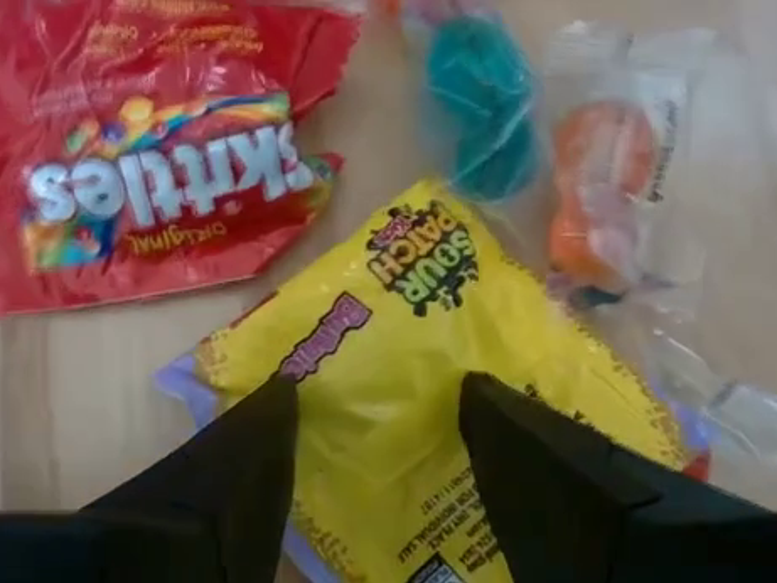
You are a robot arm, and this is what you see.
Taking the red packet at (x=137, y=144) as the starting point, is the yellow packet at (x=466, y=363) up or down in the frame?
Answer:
down
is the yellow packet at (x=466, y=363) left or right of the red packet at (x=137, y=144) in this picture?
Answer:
right
